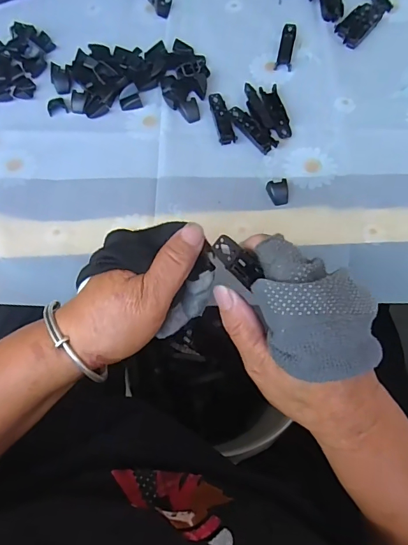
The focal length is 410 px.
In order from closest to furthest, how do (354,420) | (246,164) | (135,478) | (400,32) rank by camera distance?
1. (354,420)
2. (135,478)
3. (246,164)
4. (400,32)

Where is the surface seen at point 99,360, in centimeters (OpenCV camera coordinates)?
(-6.3, 5.3, 24.8)

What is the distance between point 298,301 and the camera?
219mm

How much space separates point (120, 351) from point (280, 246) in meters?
0.113

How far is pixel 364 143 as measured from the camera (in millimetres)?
408

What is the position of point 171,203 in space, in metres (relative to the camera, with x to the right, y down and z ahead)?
(-0.031, -0.064, 0.387)

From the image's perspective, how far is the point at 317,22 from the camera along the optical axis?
47.1cm

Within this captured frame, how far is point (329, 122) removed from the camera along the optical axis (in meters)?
0.419

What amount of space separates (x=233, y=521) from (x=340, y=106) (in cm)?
38.8

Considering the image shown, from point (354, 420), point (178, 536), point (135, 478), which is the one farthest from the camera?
point (135, 478)

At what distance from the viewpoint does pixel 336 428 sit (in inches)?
9.50

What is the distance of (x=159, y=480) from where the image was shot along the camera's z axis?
28.4 cm

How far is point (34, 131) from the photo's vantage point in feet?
1.385

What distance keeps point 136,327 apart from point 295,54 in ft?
1.218

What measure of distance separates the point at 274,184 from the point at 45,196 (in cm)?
21.6

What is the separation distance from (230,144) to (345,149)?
11.3cm

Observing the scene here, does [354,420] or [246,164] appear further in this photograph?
[246,164]

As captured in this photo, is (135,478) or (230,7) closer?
(135,478)

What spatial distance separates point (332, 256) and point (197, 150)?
0.552ft

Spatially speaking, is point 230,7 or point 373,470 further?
point 230,7

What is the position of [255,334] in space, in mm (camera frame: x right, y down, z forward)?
(30, 37, 245)

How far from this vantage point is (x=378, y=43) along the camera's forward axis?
0.461 metres

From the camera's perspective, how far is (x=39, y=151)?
41.1cm
